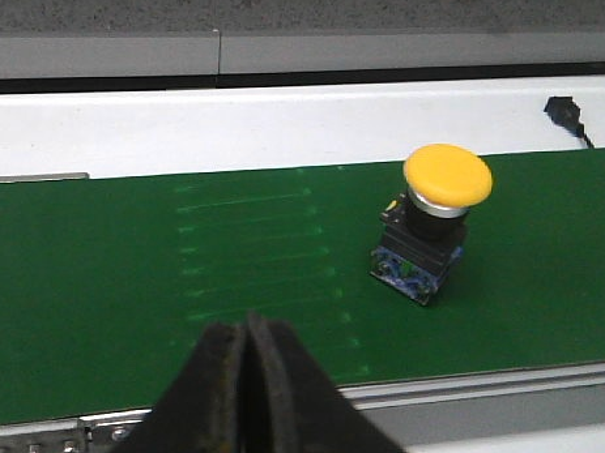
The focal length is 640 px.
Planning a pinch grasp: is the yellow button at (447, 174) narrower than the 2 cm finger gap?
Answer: no
